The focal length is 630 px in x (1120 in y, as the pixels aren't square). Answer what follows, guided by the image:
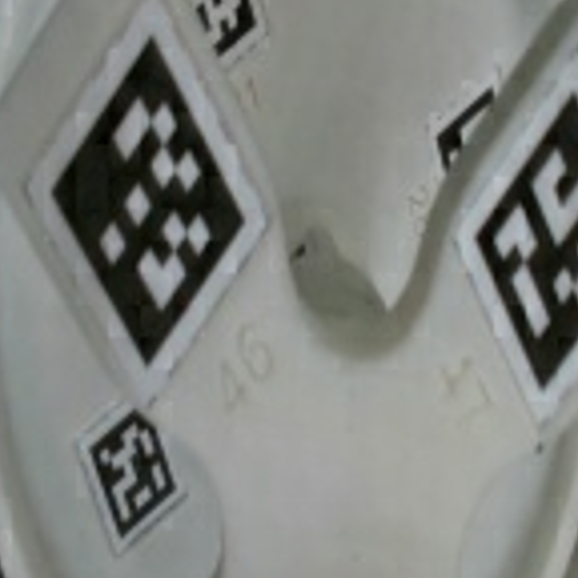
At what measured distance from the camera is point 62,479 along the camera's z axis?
209 mm

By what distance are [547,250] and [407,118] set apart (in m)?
0.11

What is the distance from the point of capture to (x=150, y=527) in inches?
8.38

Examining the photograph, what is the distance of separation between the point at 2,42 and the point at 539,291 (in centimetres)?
15.2

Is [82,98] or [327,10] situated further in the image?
[327,10]

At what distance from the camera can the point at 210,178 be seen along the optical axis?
90 mm

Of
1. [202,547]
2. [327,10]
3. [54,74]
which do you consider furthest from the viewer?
[202,547]

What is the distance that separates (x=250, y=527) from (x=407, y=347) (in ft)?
0.10

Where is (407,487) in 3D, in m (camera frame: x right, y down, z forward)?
(0.019, 0.018, 0.102)

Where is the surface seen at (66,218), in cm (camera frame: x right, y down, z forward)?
(-3.0, -0.5, 9.1)

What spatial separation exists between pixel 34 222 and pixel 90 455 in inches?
4.97

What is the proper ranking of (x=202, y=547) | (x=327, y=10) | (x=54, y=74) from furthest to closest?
(x=202, y=547) → (x=327, y=10) → (x=54, y=74)

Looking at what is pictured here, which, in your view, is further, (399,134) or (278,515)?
(399,134)

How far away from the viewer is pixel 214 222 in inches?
3.59

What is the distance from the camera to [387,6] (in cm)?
19.5

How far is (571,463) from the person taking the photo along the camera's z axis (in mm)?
212

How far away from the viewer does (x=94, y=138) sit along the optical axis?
8.9cm

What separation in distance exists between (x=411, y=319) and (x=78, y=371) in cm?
13.7

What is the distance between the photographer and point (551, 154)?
0.09m

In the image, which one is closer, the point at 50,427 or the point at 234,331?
the point at 234,331

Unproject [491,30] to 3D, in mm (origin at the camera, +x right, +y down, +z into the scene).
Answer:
(64, -46, 198)

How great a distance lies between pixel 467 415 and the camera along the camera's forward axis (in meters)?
0.10
